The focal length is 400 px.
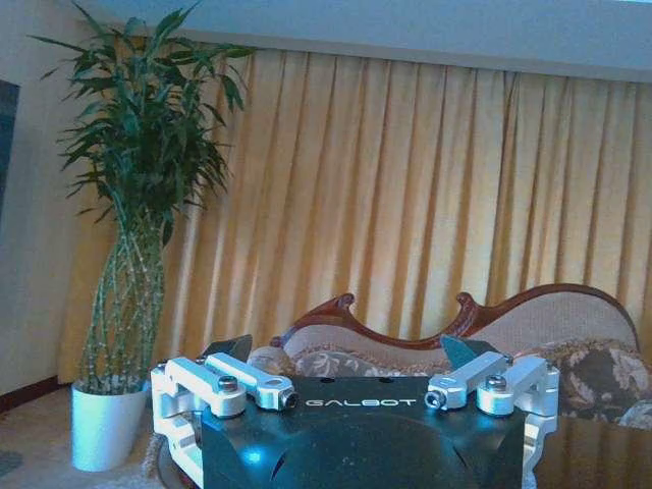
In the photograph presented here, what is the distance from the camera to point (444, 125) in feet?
8.155

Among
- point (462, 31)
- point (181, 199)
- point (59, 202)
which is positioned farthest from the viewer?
point (59, 202)

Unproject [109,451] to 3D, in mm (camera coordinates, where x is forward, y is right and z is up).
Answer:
(1763, -968, -899)

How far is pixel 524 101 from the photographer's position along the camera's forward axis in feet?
8.127

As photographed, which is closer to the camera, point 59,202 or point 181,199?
point 181,199

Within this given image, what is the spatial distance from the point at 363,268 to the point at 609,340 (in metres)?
1.292

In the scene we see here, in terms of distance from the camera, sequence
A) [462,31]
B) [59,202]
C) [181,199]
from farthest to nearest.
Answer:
[59,202], [462,31], [181,199]

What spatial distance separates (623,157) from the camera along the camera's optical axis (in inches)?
95.64

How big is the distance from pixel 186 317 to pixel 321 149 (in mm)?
1357

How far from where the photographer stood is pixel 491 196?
7.903 feet

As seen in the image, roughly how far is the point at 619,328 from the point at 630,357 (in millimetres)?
257

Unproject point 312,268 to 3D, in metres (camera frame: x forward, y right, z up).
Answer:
(2.505, -0.098, -0.120)

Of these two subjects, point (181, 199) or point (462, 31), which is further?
point (462, 31)

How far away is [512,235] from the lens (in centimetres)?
244.5

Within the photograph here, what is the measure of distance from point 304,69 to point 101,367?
2075mm

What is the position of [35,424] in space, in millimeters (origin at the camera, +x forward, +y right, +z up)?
(2092, -1539, -922)

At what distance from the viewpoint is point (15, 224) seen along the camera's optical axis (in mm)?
2143

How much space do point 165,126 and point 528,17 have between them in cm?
175.7

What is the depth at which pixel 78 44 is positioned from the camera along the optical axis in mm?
2346

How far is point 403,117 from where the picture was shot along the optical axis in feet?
8.216

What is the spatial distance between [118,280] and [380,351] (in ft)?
4.233

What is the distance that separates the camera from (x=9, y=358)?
7.248 feet

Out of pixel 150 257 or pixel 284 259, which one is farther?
pixel 284 259
